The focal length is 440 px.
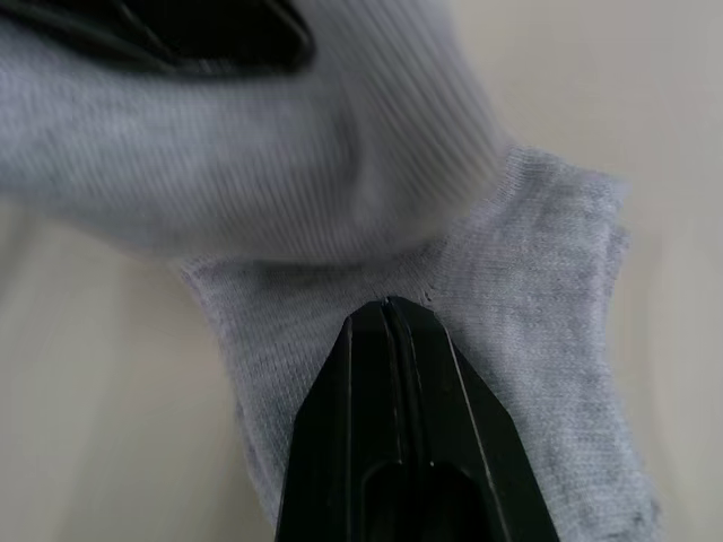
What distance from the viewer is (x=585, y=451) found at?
0.251ft

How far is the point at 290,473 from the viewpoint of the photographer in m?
0.056

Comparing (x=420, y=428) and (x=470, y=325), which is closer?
(x=420, y=428)

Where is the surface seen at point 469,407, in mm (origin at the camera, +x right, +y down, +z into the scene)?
(15, 20, 63)

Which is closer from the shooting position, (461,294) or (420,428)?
(420,428)

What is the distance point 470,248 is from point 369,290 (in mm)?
23

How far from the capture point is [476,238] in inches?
3.67

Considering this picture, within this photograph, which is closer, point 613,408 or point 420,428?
point 420,428

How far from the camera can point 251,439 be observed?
87mm

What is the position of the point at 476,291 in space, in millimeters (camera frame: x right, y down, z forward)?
(23, 5, 91)

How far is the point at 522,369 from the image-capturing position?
0.084 meters

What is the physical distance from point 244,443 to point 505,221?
71mm

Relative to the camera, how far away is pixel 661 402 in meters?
0.086

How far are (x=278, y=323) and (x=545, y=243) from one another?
0.191ft

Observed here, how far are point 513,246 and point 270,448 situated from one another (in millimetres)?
63

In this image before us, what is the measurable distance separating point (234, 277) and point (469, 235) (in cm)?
5.0

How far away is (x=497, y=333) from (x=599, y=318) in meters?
0.022

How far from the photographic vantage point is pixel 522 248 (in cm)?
9.3

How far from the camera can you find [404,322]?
76 mm

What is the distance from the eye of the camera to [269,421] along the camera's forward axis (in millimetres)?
86

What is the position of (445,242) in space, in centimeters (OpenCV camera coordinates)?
(1.8, -0.5, 9.3)
